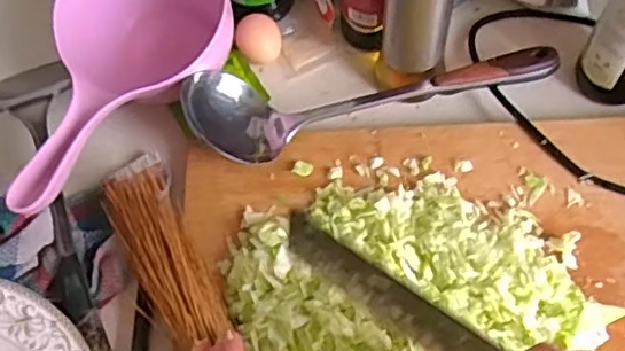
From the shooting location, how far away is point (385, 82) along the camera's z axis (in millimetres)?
623

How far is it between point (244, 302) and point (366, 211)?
0.113 m

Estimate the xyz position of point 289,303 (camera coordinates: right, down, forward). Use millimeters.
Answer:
(-16, 90, 495)

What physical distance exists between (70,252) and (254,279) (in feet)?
0.501

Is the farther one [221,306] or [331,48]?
[331,48]

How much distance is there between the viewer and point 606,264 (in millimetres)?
521

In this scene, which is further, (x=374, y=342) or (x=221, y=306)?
(x=221, y=306)

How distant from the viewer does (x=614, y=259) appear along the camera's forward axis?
0.522 meters

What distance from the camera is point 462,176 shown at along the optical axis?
0.562m

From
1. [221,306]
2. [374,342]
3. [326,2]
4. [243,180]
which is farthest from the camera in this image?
[326,2]

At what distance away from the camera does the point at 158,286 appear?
507 millimetres

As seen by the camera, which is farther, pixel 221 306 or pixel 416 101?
pixel 416 101

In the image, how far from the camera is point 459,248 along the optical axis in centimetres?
50.4

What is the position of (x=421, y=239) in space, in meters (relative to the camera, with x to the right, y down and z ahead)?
(0.081, 0.047, 0.515)

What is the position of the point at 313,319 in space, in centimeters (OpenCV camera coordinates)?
(0.1, 9.9, 48.3)

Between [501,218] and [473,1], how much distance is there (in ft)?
0.793

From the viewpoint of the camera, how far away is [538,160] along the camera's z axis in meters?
0.566

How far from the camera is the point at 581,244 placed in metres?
0.528

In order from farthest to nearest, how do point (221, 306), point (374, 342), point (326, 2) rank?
point (326, 2)
point (221, 306)
point (374, 342)

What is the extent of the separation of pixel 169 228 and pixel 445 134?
0.779ft

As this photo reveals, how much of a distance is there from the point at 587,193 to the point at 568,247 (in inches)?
2.12

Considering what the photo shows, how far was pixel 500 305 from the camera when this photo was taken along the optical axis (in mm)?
483

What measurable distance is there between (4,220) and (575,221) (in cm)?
44.6
